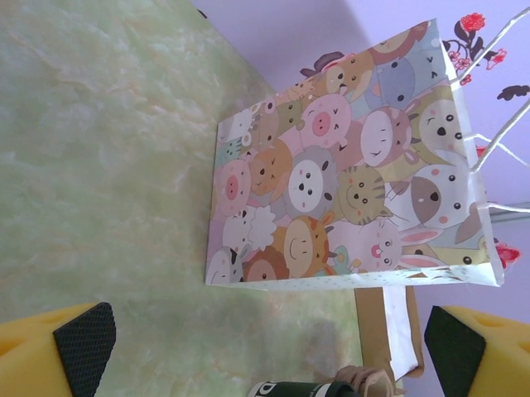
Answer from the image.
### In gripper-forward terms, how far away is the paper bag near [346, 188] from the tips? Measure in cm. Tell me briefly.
Still 18.1 centimetres.

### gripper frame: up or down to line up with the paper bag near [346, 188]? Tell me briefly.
Move the gripper down.

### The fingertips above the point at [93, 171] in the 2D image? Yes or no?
No.

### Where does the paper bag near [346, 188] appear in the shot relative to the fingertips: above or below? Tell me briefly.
The paper bag near [346, 188] appears above the fingertips in the shot.

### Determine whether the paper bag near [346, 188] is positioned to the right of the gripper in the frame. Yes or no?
Yes.

